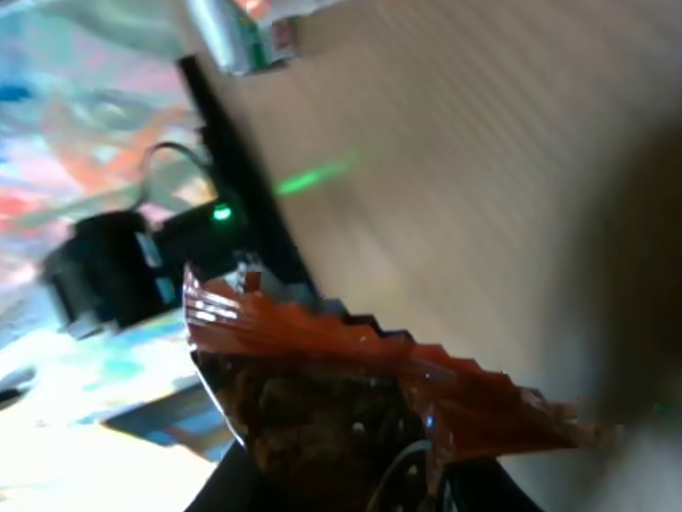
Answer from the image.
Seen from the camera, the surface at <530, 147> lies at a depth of 7 centimetres.
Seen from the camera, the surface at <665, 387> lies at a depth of 7 centimetres.
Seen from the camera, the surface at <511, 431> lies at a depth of 7 centimetres.
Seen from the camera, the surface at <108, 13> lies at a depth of 81 centimetres.
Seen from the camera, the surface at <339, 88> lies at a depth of 14 centimetres.
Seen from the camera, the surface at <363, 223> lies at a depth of 17 centimetres.
